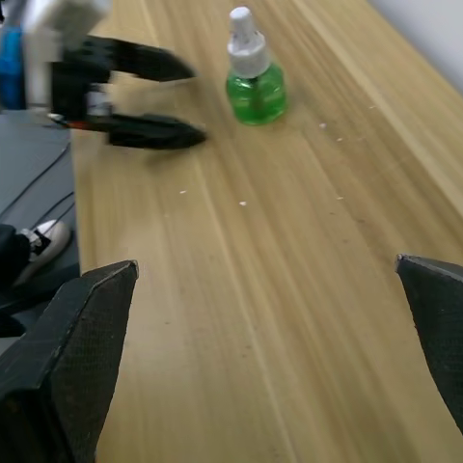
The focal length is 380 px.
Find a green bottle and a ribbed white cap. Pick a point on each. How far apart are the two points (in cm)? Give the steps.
Green bottle: pixel (254, 86), depth ≈ 28.0 cm
Ribbed white cap: pixel (250, 60), depth ≈ 26.0 cm
Gap across the image ≈ 1.1 cm
Depth gap = 28.0 − 26.0 = 2.0 cm
Straight-line distance = √(gap across the image² + depth gap²) = √(1.1² + 2.0²) = 2.3 cm
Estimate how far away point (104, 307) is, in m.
0.08
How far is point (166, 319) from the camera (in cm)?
24.9
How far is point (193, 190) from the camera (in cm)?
29.5
